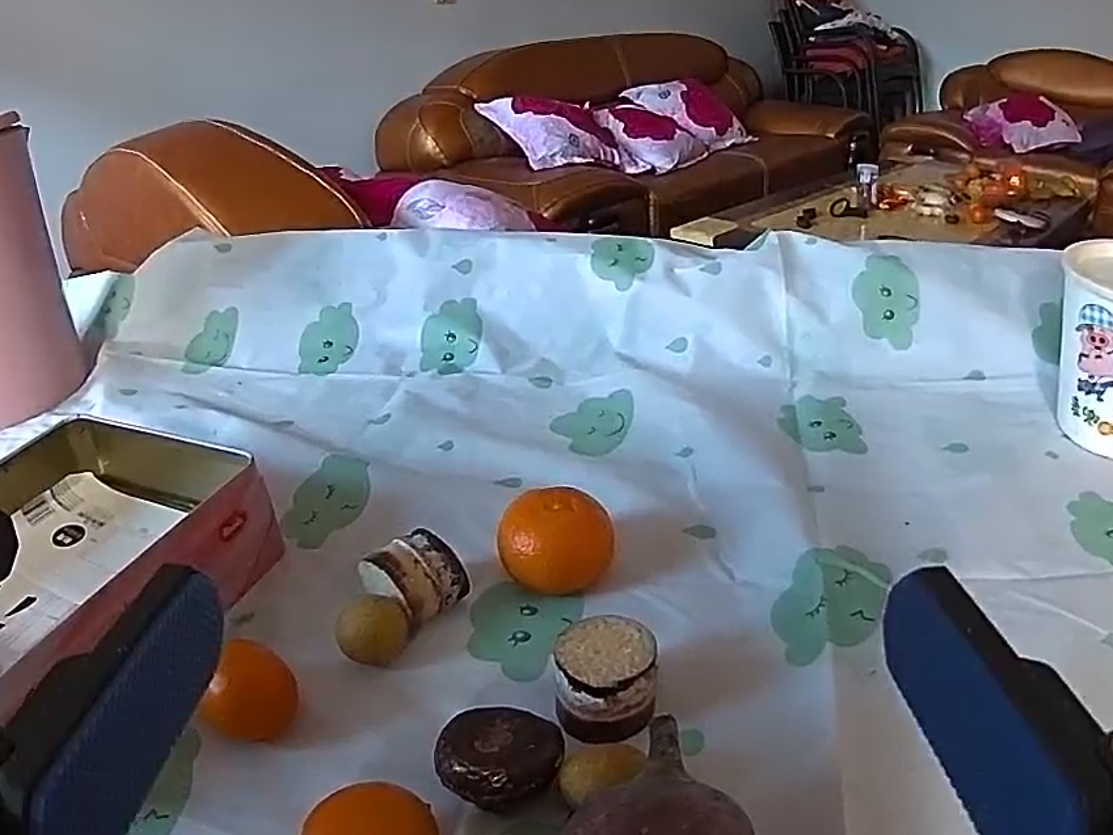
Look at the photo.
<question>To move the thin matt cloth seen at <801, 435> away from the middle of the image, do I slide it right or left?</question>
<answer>right</answer>
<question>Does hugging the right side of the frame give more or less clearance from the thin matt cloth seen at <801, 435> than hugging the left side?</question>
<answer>less</answer>
